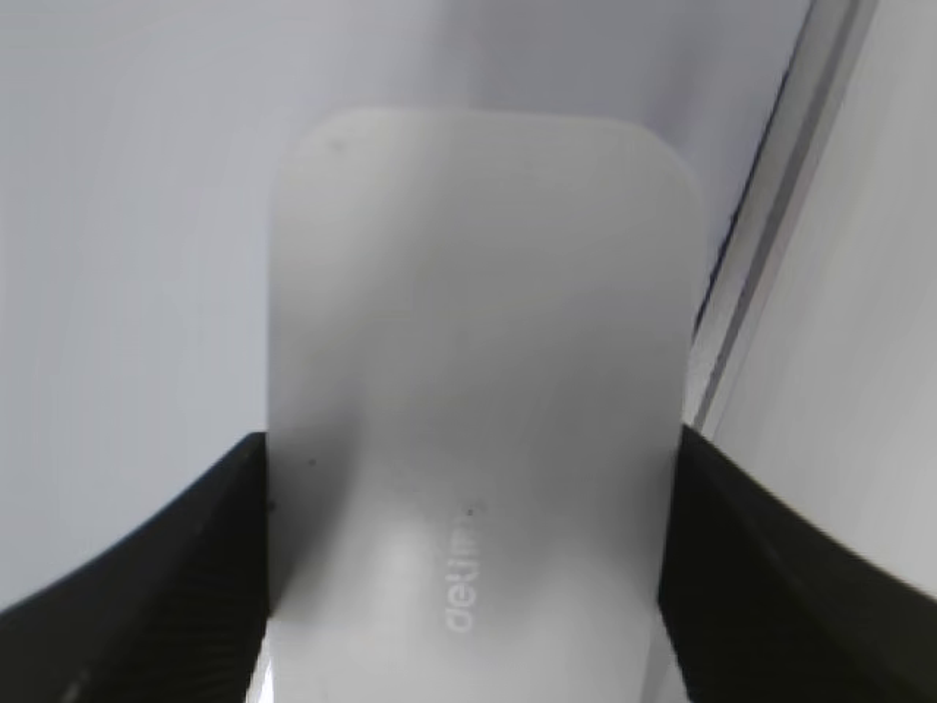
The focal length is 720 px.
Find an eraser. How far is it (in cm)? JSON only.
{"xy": [476, 337], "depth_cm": 10.2}
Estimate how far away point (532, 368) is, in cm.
10.3
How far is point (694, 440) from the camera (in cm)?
11.1
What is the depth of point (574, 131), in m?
0.10
